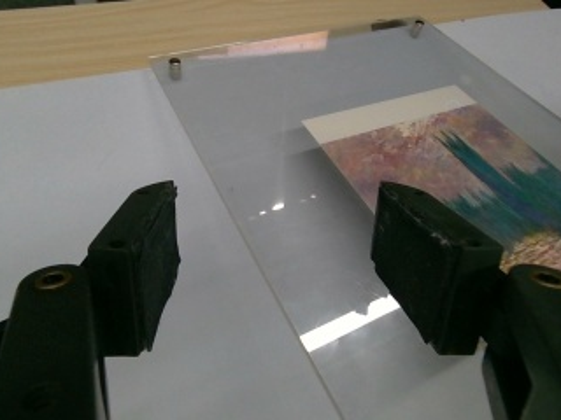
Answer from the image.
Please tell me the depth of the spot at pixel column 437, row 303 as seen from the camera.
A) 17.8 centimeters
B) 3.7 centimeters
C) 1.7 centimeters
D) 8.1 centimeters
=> D)
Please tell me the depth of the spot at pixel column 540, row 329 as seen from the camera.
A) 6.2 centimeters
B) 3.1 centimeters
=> A)
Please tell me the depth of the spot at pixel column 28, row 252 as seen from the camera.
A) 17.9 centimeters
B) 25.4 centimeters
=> A)
